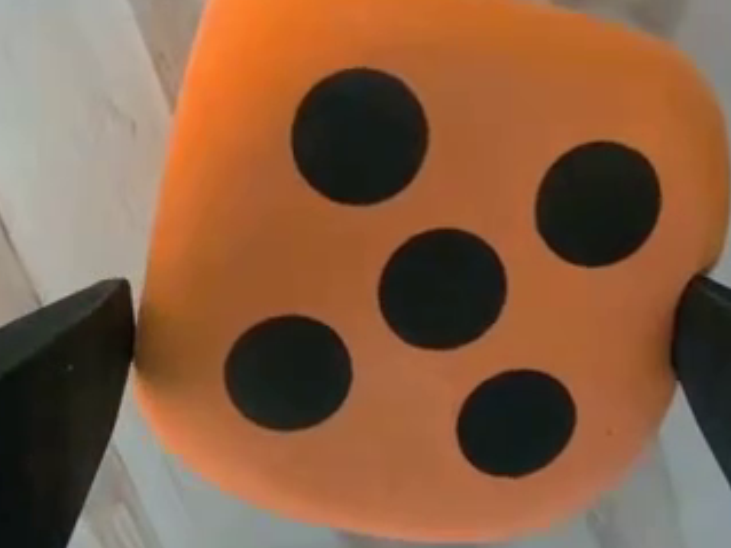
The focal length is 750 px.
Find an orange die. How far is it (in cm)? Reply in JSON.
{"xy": [438, 230], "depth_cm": 9.1}
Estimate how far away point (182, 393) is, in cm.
9.5
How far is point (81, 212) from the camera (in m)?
0.167
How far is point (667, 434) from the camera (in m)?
0.189
